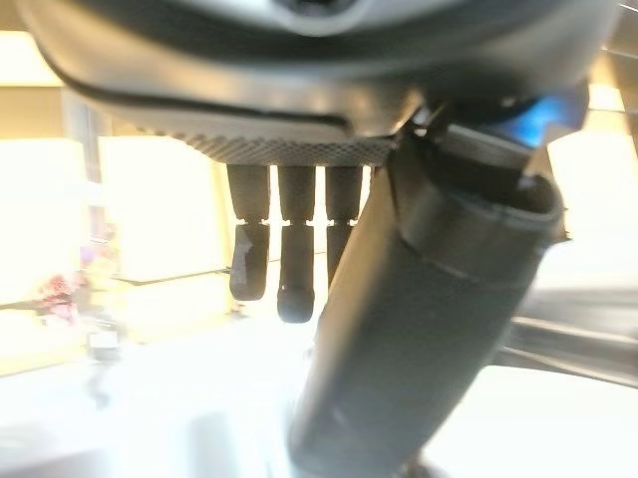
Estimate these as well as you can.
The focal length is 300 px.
the surface at <254, 51> to the surface at <544, 341> dist - 15 in
sensor-to-surface at <541, 314> distance - 13 in
closer: the surface at <254, 51> or the surface at <319, 336> - The surface at <254, 51>
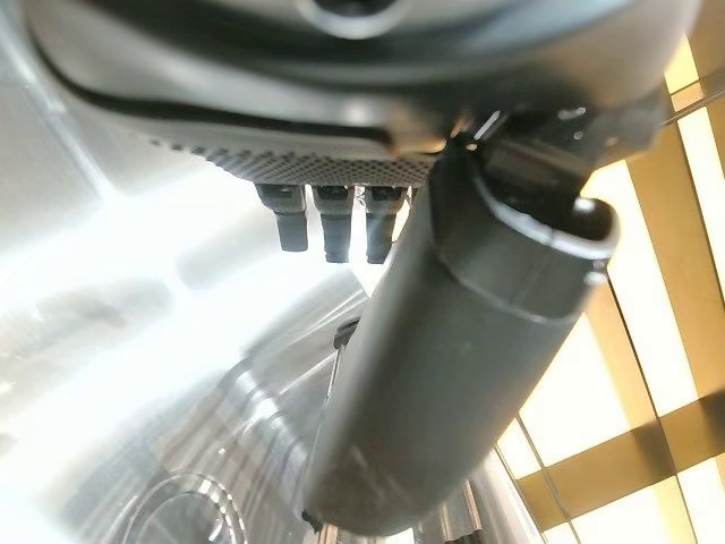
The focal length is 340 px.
the surface at <349, 402> to the surface at <163, 64> dist - 2 in
sensor-to-surface at <418, 178> distance - 3 in
closer: the surface at <163, 64> or the surface at <300, 176> - The surface at <163, 64>
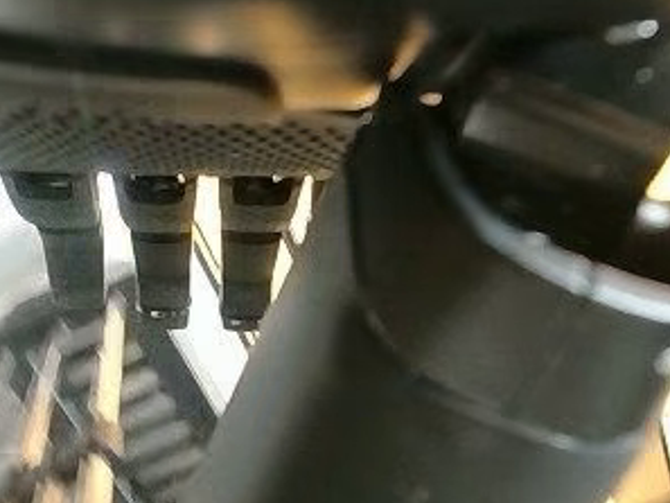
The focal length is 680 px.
the surface at <411, 127> to the surface at <262, 131> dist - 1 in
sensor-to-surface at <662, 321> distance - 2 in
